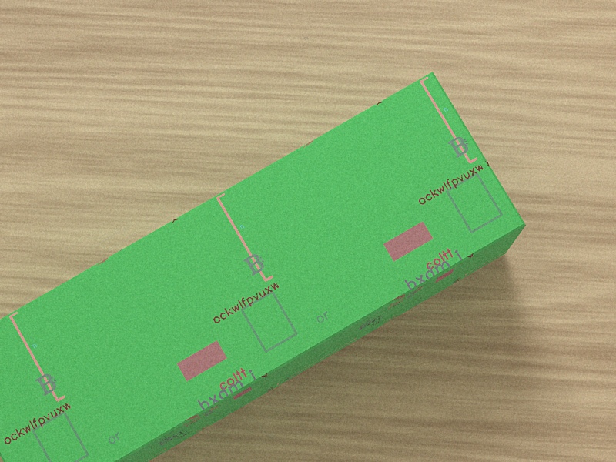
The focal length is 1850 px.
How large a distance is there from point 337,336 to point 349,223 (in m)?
0.039

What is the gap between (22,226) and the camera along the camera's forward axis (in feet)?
2.348

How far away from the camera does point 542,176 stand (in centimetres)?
71.7

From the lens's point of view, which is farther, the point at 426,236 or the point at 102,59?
the point at 102,59

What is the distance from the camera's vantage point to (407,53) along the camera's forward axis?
0.725 meters

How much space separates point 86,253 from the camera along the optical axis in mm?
714

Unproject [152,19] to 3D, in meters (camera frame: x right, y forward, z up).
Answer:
(-0.061, 0.728, 0.083)

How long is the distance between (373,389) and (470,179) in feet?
0.346

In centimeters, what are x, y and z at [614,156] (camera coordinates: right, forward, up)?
(11.9, 71.8, 2.9)

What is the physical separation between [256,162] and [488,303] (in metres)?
0.105

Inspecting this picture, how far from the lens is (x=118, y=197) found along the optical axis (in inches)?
28.23

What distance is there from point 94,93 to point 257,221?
11.7 centimetres

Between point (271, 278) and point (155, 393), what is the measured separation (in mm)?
56

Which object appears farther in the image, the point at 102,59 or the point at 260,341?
the point at 102,59

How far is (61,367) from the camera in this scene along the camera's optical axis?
24.95 inches

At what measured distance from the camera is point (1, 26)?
2.387 ft

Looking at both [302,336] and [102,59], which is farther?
[102,59]

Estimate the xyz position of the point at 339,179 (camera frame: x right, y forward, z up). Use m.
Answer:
(0.011, 0.643, 0.018)

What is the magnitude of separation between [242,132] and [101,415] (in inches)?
5.62

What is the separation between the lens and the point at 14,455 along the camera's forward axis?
0.629 m

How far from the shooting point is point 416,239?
639 millimetres
